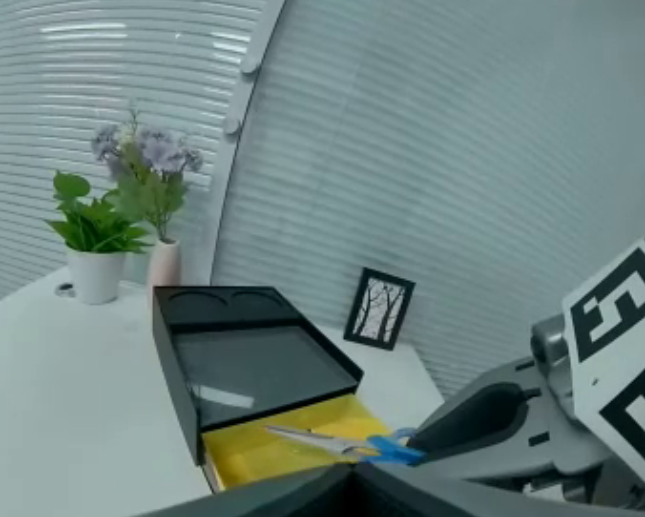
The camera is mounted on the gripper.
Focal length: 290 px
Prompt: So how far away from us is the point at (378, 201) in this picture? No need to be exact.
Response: The point at (378, 201) is at a depth of 56 cm.

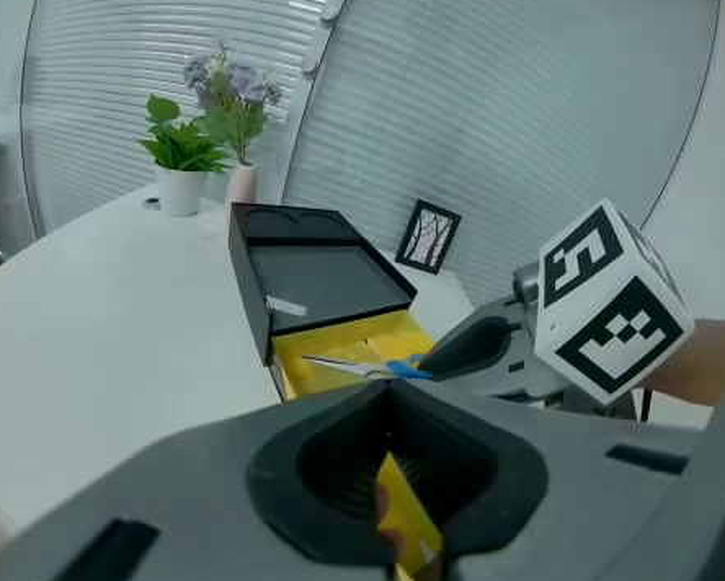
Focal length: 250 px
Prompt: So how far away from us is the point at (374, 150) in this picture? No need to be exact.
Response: The point at (374, 150) is at a depth of 47 cm.

